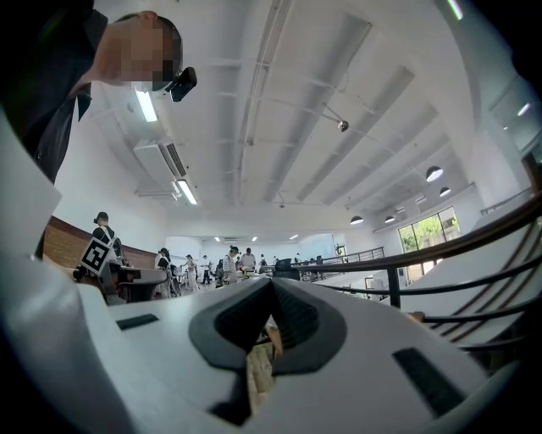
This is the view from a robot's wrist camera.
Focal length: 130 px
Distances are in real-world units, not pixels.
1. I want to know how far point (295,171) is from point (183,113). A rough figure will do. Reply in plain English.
Looks like 3.2 m.
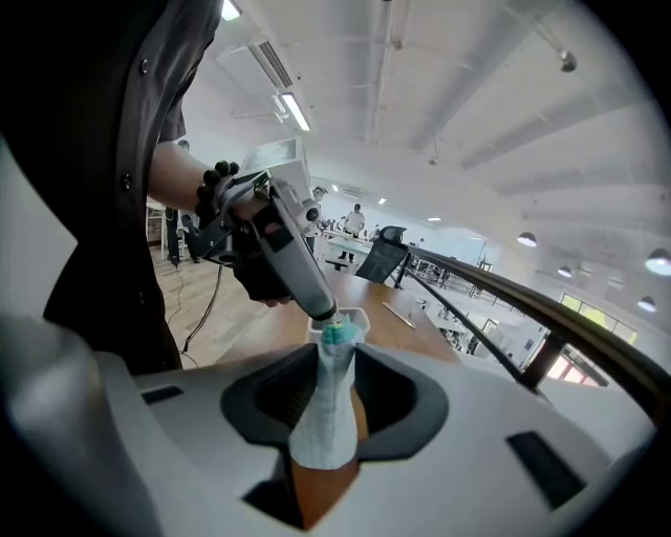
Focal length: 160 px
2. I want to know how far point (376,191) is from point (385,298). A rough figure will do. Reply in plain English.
Looks like 3.9 m.
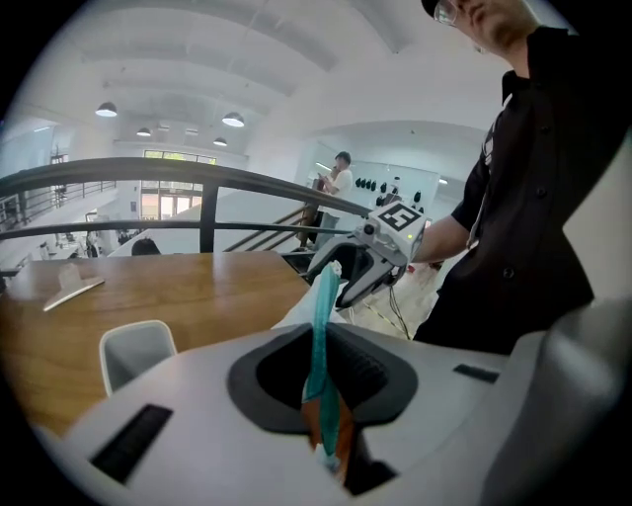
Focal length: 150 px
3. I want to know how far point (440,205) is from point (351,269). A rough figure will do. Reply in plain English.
Looks like 4.3 m.
